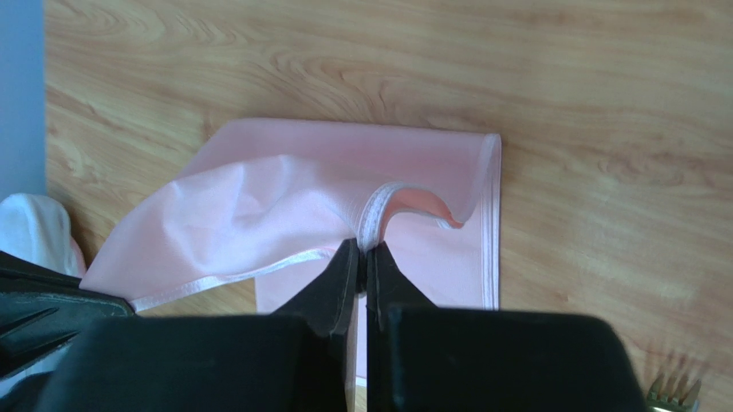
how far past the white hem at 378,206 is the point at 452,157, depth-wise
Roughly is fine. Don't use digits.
One hundred forty-three millimetres
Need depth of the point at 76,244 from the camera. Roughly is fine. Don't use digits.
Five hundred twenty-three millimetres
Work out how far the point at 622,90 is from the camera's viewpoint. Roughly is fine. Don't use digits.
Two hundred thirty-three millimetres
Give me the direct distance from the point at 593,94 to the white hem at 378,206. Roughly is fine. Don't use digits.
One hundred ninety-two millimetres
